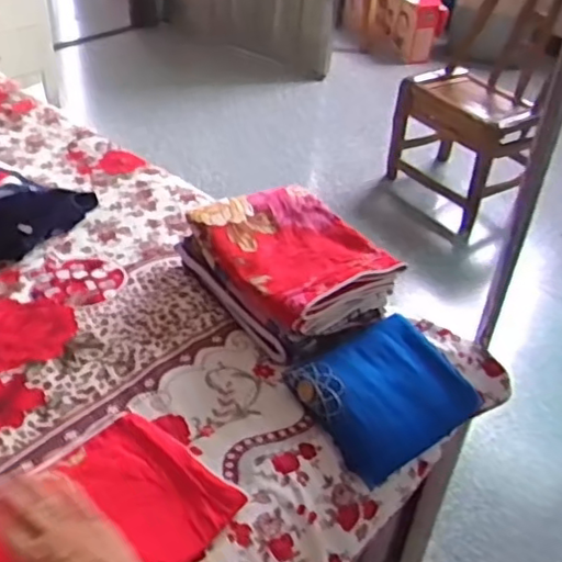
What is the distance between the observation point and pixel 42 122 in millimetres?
1157

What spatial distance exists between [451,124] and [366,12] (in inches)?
39.38

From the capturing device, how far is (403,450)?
68.1 centimetres

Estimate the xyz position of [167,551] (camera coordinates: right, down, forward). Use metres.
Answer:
(-0.093, 0.221, 0.569)

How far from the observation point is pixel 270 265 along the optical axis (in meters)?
0.760

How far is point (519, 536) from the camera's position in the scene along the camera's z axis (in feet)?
3.684

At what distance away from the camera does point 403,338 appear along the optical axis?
724mm

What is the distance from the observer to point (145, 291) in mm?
832

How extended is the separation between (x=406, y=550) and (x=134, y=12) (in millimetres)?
2181

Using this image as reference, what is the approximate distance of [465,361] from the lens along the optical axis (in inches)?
30.54

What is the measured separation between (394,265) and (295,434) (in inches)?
8.43

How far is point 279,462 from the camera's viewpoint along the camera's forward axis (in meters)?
0.643

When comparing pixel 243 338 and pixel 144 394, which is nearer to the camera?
pixel 144 394

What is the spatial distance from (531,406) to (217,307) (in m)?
0.762

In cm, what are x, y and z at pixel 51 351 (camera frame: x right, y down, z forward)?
(-24.7, 7.6, 74.3)

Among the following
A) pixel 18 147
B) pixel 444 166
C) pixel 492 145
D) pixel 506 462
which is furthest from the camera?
pixel 444 166

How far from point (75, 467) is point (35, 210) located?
393 millimetres

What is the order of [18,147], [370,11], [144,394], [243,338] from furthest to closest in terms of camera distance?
[370,11] > [18,147] > [243,338] > [144,394]

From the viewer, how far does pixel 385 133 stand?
1.982 metres

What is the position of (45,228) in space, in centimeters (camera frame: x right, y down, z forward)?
(-30.9, -6.8, 90.6)

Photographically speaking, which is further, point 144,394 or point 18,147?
point 18,147

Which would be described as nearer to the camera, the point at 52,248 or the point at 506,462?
the point at 52,248

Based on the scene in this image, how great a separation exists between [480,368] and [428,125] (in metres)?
1.119
